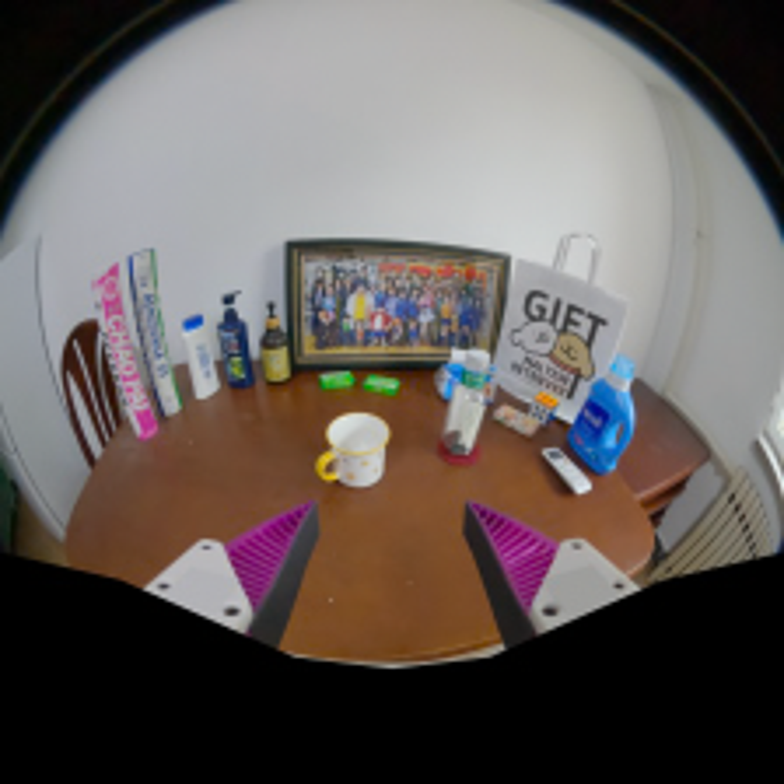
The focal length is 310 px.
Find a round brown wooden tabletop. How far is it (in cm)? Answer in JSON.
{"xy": [351, 526], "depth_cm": 41.9}
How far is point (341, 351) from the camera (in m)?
0.795
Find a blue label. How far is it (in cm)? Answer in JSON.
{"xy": [603, 425], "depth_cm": 51.3}
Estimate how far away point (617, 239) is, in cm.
79.4
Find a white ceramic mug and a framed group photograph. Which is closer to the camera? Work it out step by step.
White ceramic mug: at (355, 449), depth ≈ 43.3 cm
Framed group photograph: at (397, 302), depth ≈ 77.1 cm
Comparison: 43.3 < 77.1
Closer to the camera: white ceramic mug
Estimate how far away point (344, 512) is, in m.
0.440
